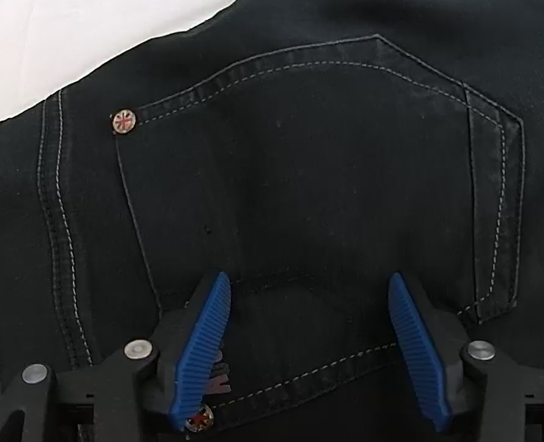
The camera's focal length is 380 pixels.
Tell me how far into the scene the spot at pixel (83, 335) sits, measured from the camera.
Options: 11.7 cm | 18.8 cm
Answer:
11.7 cm
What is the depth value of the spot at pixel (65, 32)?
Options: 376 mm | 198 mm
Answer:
198 mm
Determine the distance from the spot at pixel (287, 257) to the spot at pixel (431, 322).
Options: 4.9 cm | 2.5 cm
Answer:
4.9 cm
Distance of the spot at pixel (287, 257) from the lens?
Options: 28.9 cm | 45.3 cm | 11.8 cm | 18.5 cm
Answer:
11.8 cm
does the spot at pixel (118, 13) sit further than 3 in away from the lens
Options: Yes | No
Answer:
Yes
